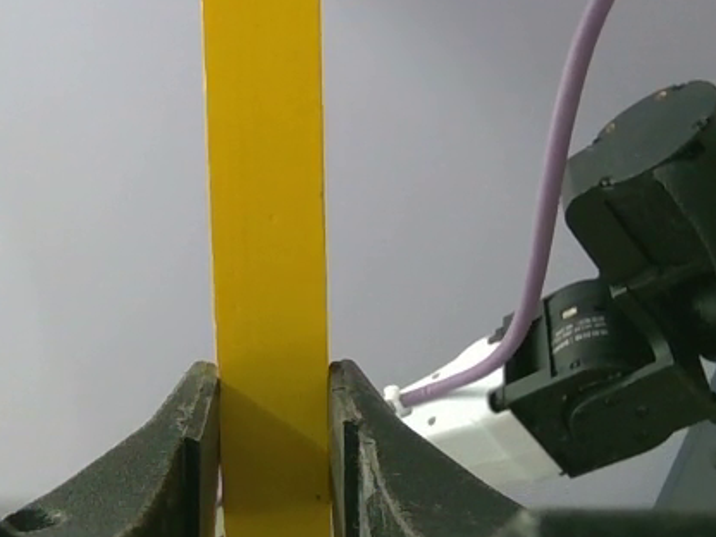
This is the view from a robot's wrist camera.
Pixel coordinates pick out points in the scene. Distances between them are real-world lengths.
Measure the straight-line distance from the spot at pixel (78, 200) to the spot at pixel (255, 446). Use a full sentence. As the crow flies, the spot at pixel (78, 200) to the spot at pixel (255, 446) is 71.8cm.
Looking at this photo, what's the depth of the spot at pixel (444, 250)? Use a full sentence. The range from the camera to the spot at pixel (444, 250) is 77.3cm.
Depth to the spot at pixel (102, 31), please. Use a full sentence. The distance between the lens and the spot at pixel (102, 31) is 74.9cm.
How far away from the viewer does the spot at pixel (114, 92) sit? Use a full sentence. From the lens, the spot at pixel (114, 92) is about 75.9cm away.
How much distance separates the camera from the spot at pixel (116, 469)? Use a full sentence. The spot at pixel (116, 469) sits 8.6cm from the camera.
The spot at pixel (114, 92) is how far from the spot at pixel (444, 250)? Use a full sentence. Taking depth into account, the spot at pixel (444, 250) and the spot at pixel (114, 92) are 37.7cm apart.
what is distance of the spot at pixel (255, 446) to the camera
Use a full sentence. The spot at pixel (255, 446) is at a depth of 13.0cm.
Please report the distance between the lens and the spot at pixel (250, 506). Use a full sentence. Measured from the camera, the spot at pixel (250, 506) is 13.0cm away.
